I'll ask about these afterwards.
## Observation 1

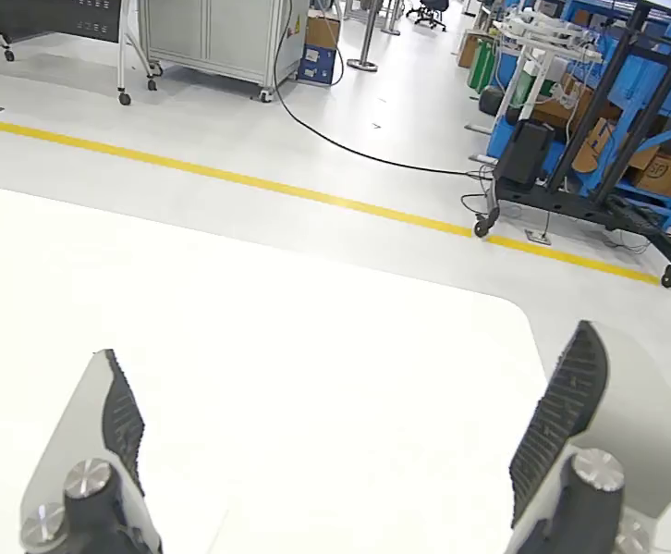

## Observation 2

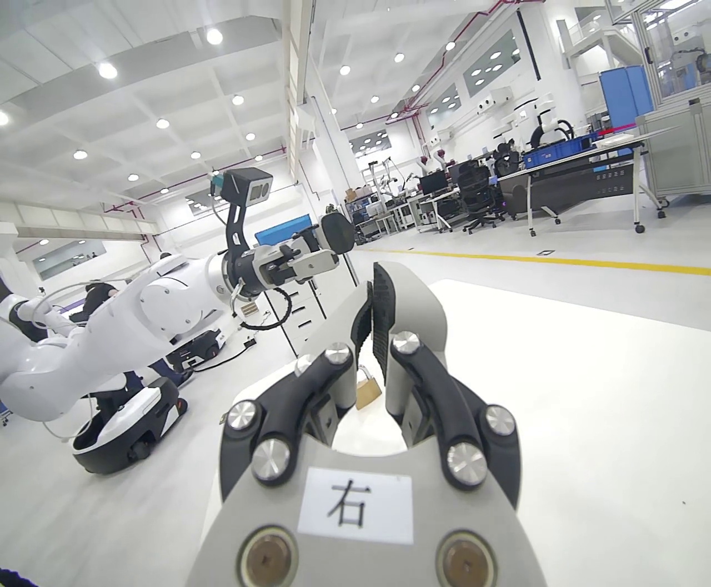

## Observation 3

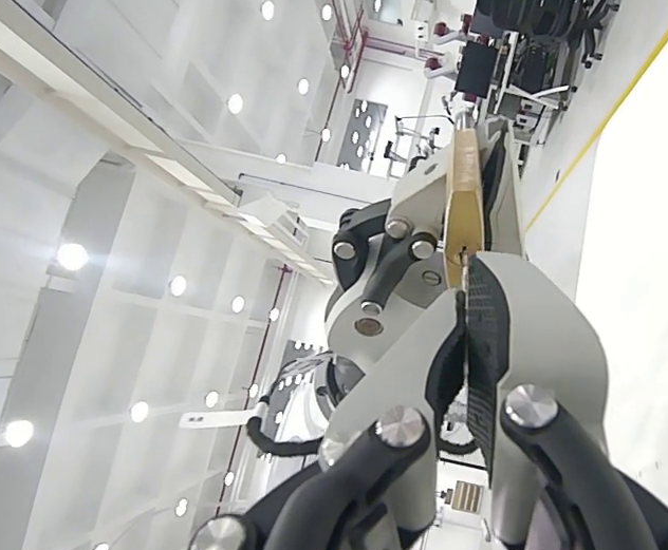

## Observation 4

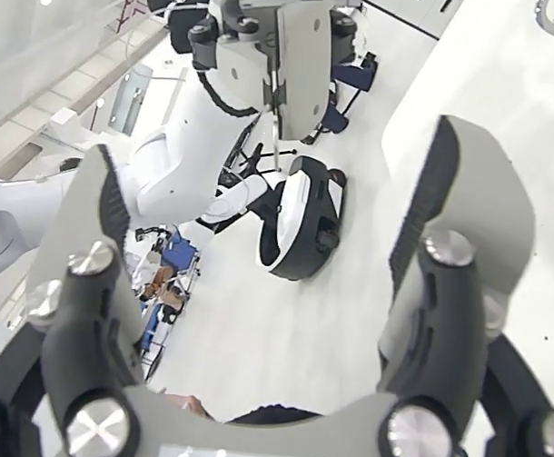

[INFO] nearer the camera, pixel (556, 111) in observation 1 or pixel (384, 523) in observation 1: pixel (384, 523) in observation 1
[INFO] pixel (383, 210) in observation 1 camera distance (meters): 2.33
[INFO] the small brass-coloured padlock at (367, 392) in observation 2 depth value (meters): 0.39
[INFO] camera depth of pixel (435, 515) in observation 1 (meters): 0.32
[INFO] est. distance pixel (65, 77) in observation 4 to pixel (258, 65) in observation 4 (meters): 6.31
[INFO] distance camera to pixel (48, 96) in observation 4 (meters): 5.29
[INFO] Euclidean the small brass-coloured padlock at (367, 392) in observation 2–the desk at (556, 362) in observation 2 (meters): 0.25
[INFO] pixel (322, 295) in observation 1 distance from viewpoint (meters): 0.51
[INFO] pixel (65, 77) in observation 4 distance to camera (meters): 5.49
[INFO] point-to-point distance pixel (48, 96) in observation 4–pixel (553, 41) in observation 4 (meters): 6.07
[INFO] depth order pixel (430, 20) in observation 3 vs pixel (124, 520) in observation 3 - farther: pixel (430, 20) in observation 3
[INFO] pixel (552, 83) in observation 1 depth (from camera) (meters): 2.84
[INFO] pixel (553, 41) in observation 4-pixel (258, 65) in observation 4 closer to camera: pixel (258, 65) in observation 4
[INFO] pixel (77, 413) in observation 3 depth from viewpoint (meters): 4.53
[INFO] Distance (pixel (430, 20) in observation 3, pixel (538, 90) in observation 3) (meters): 2.15
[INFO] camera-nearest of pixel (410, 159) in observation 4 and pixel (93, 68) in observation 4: pixel (410, 159) in observation 4
